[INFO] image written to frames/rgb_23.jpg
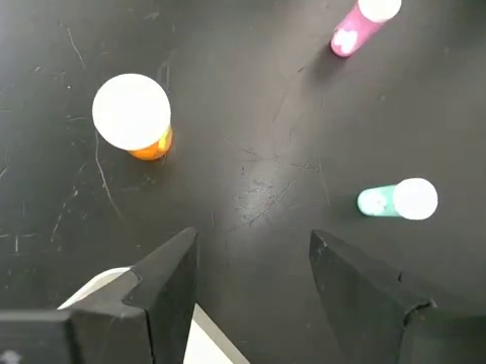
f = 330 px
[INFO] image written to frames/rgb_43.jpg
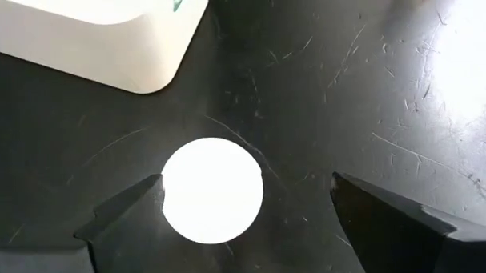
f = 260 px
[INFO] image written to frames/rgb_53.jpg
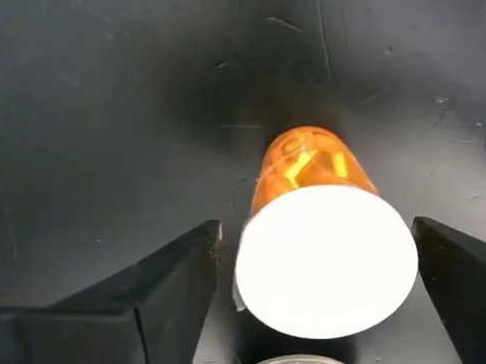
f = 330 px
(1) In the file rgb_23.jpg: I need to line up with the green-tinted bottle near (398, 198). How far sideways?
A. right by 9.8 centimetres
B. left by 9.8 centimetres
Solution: A
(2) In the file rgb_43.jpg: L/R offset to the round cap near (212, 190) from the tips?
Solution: left by 1.7 centimetres
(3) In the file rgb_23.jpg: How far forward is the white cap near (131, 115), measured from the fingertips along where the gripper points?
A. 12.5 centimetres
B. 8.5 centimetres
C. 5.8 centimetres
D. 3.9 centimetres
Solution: B
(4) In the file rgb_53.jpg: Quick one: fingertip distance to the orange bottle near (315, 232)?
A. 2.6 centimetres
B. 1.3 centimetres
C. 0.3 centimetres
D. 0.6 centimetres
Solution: A
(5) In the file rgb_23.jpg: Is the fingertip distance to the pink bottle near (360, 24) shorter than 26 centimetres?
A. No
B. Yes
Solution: B
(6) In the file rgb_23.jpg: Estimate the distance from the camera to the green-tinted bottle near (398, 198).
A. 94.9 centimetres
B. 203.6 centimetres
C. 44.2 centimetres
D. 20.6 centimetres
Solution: D
